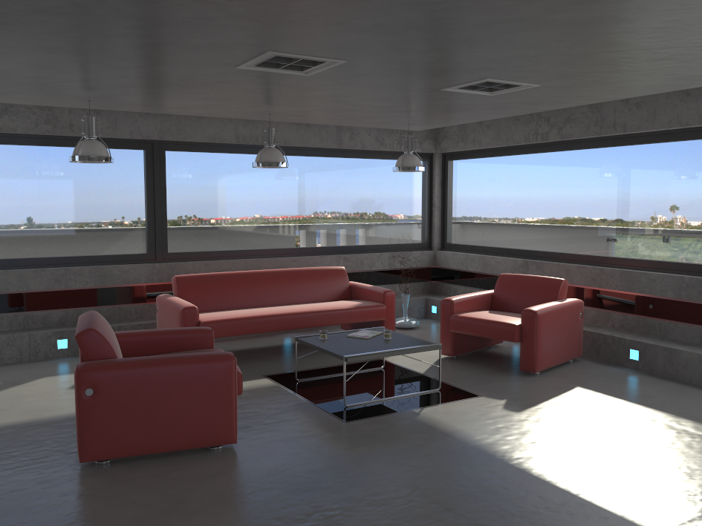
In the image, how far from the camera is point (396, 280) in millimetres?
9848

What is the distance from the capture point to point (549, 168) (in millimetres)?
8392

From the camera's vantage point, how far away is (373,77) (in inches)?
194

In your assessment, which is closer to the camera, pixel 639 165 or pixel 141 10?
pixel 141 10

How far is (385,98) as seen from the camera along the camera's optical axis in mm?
5919

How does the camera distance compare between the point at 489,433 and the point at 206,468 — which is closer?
the point at 206,468

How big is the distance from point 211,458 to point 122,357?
1303mm

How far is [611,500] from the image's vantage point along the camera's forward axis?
12.5ft

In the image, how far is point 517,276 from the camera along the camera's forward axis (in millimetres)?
7522

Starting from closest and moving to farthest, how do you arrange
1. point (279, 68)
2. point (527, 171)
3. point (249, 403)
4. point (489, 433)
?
point (279, 68) → point (489, 433) → point (249, 403) → point (527, 171)

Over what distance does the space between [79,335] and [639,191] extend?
5.94 m

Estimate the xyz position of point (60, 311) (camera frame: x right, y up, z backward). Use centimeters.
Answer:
(-332, -55, -749)

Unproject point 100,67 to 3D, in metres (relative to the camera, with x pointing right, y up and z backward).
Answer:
(-1.74, 1.36, -4.56)

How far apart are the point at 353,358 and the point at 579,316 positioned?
2.88m

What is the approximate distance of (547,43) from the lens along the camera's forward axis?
389 centimetres

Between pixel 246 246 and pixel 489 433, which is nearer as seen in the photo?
pixel 489 433

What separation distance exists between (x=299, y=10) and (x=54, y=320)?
5613mm

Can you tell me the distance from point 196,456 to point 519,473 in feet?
6.96

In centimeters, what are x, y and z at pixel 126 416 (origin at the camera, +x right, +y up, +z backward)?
(-146, -100, -426)

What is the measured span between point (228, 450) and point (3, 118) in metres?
4.78

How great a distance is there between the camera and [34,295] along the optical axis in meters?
7.34

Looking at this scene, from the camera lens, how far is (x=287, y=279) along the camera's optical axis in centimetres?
802

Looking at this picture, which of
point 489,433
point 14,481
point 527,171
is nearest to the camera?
point 14,481
